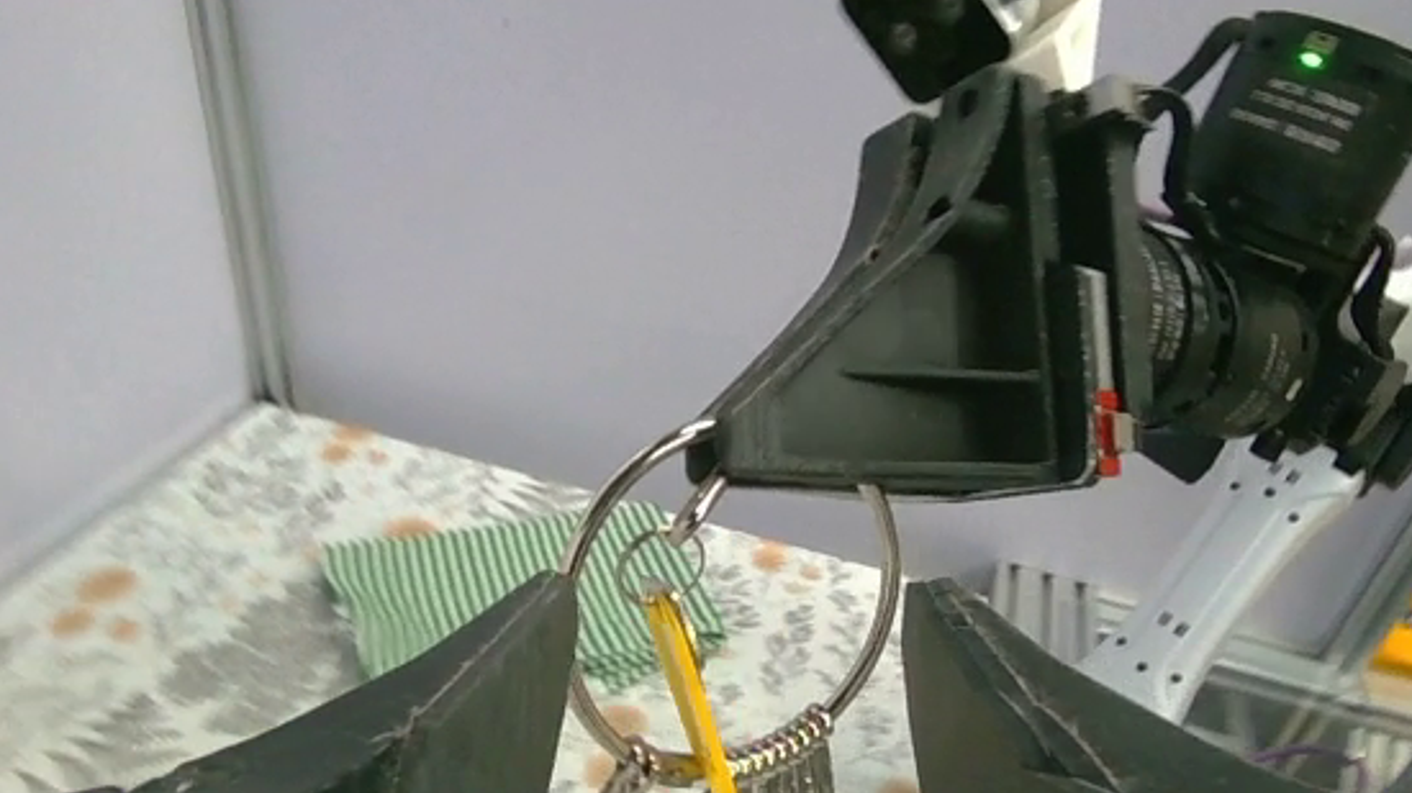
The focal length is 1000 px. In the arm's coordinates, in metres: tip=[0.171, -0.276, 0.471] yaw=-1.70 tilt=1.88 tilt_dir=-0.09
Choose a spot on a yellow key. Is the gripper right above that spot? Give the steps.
Yellow key: at (704, 727)
Spot straight below the gripper: below the picture
Error right in the picture ≈ -0.001 m
Error up in the picture ≈ 0.029 m
Picture right, in the arm's axes = (cos(yaw), sin(yaw)) = (cos(-1.70), sin(-1.70)) = (-0.129, -0.992)
Picture up, in the arm's axes = (-sin(yaw), cos(yaw)) = (0.992, -0.129)
Move = error right × picture right + error up × picture up = -0.001 × (-0.129, -0.992) + 0.029 × (0.992, -0.129) = (0.029, -0.003) m
Goal = tip + move = (0.171, -0.276) + (0.029, -0.003) = (0.200, -0.279) m
Distance to move = √(0.029² + (-0.003)²) = 0.029 m
Lined up (within 0.02 m)? 0.029 ≥ 0.02, so no
